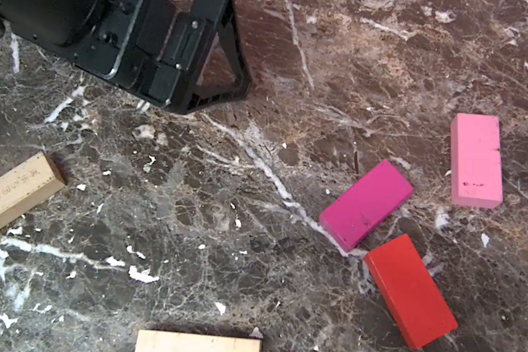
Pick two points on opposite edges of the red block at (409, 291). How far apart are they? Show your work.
Actual size ≈ 3.2 cm
Edges: (387, 304), (432, 279)
Size in the image = √((432 − 387)² + (304 − 279)²) = 51 px
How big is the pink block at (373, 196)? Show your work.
Actual size ≈ 6.2 cm
Edges: (331, 235), (399, 173)
Size in the image = √((399 − 331)² + (235 − 173)²) = 92 px
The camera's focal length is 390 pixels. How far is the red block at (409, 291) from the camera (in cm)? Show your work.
Depth = focal length × actual size ÷ size in the image = 390 × 3.2 ÷ 51 = 24.5 cm
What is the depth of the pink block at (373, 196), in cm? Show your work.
Depth = focal length × actual size ÷ size in the image = 390 × 6.2 ÷ 92 = 26.3 cm
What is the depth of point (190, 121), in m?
0.303
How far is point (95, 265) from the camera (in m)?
0.270
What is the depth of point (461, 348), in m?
0.247
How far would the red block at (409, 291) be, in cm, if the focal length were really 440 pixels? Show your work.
Depth = focal length × actual size ÷ size in the image = 440 × 3.2 ÷ 51 = 27.6 cm
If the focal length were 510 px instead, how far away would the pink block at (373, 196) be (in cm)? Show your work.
Depth = focal length × actual size ÷ size in the image = 510 × 6.2 ÷ 92 = 34.4 cm
